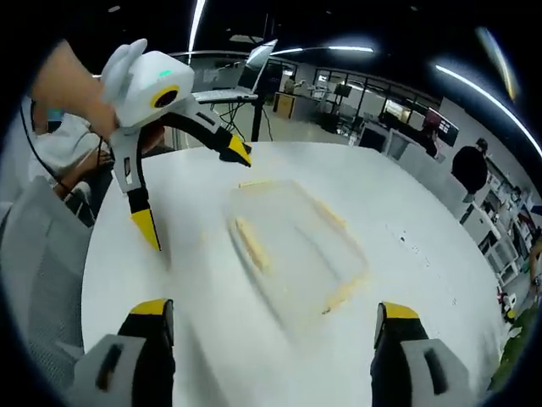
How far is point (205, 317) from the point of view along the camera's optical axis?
0.168 metres

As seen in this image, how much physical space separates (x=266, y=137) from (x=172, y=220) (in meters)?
2.600

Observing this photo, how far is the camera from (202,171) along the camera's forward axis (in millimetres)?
385

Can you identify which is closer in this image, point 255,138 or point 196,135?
point 196,135

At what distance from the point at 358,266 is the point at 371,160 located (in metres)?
0.611

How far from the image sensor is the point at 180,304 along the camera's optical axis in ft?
0.563

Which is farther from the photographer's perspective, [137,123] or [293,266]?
[293,266]

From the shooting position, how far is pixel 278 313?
0.187m

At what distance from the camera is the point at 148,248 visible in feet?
0.710

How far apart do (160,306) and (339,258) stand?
247 mm

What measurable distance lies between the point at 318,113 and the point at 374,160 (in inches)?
167.93

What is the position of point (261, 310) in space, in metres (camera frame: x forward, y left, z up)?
(0.186, 0.012, -0.110)

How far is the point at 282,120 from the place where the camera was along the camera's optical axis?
12.148ft

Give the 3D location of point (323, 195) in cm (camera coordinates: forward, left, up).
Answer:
(38.2, -11.3, 4.5)

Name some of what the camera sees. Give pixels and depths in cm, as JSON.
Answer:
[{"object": "round white counter", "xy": [195, 305], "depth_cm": 17.6}, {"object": "laptop", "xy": [254, 64], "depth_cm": 54.4}]

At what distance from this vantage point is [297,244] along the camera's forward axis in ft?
0.882

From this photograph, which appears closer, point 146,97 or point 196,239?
point 146,97

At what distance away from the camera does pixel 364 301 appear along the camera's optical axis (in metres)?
0.206
